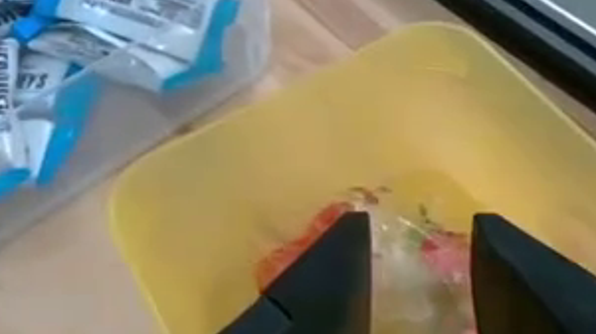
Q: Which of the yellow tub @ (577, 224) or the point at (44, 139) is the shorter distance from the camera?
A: Out of the yellow tub @ (577, 224) and the point at (44, 139), closest to the camera is the yellow tub @ (577, 224).
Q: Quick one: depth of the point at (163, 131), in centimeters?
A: In this image, the depth of the point at (163, 131) is roughly 28.5 cm.
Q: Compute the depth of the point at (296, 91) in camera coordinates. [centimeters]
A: Judging by eye, the point at (296, 91) is 20.1 cm from the camera.
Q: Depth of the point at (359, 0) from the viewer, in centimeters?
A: The range from the camera to the point at (359, 0) is 32.0 cm.
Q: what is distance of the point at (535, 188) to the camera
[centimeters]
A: The estimated depth of the point at (535, 188) from the camera is 20.8 cm.
